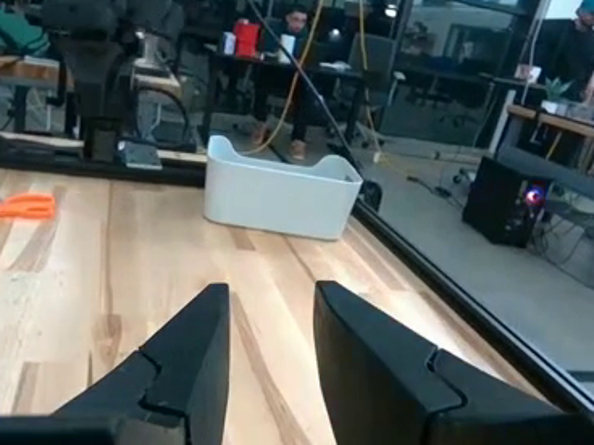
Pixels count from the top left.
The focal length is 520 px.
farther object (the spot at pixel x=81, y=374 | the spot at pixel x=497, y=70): The spot at pixel x=497, y=70
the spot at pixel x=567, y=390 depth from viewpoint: 1.4 ft
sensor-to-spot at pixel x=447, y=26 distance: 15.3 ft
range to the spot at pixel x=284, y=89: 15.8 ft
